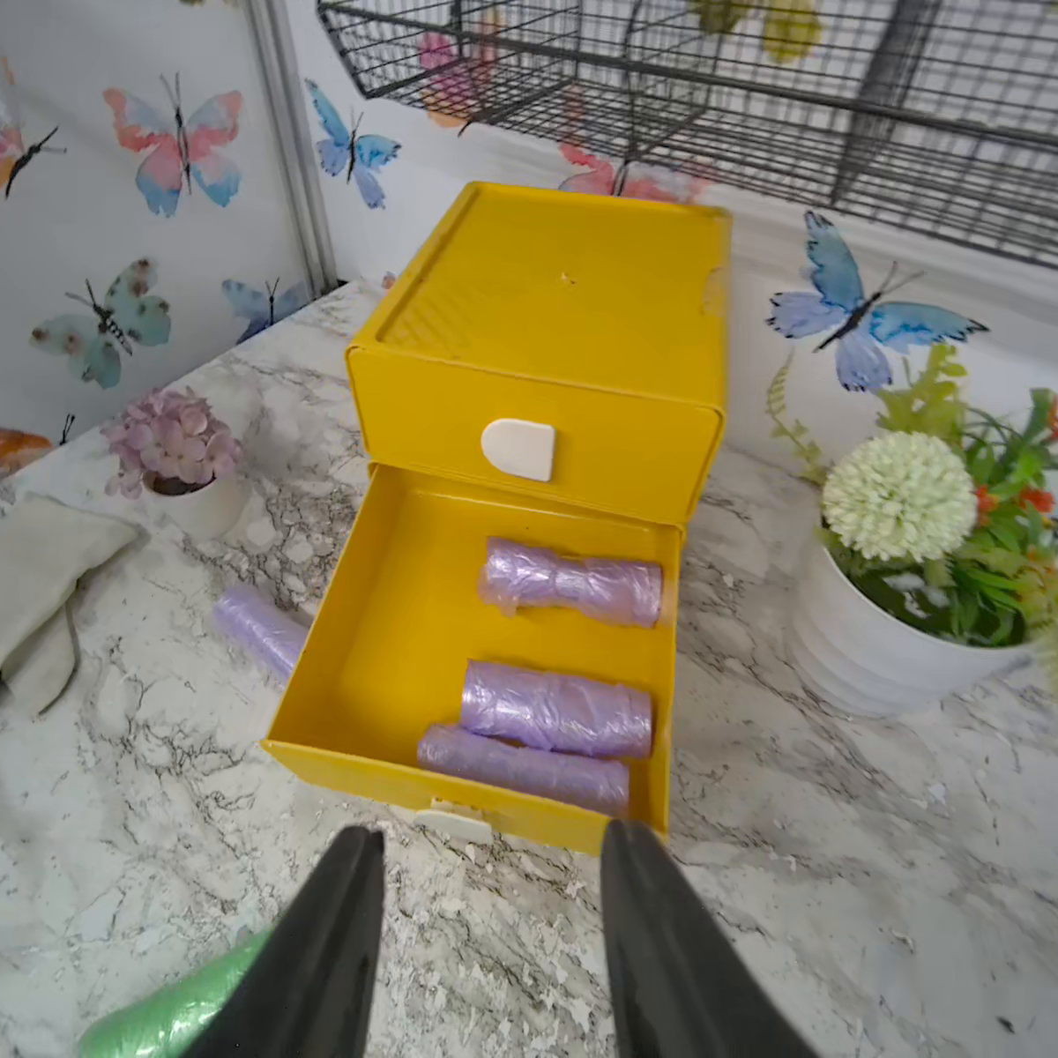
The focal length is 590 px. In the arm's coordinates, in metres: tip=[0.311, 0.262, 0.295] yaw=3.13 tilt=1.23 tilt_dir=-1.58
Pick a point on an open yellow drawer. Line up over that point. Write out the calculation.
Open yellow drawer: at (358, 643)
Going straight down, the gripper lands at: (481, 1051)
Gap right in the image ≈ -0.074 m
Gap up in the image ≈ 0.170 m
Image right, in the arm's axes = (cos(yaw), sin(yaw)) = (cos(3.13), sin(3.13)) = (-1.000, 0.012)
Image up, in the arm's axes = (-sin(yaw), cos(yaw)) = (-0.012, -1.000)
Move = gap right · image right + gap up · image up = -0.074 · (-1.000, 0.012) + 0.170 · (-0.012, -1.000) = (0.072, -0.171) m
New position = tip + move = (0.311, 0.262) + (0.072, -0.171) = (0.383, 0.091) m
Distance to move = √(0.072² + (-0.171)²) = 0.186 m
Lined up before moving (within 0.02 m)? 0.186 ≥ 0.02, so no
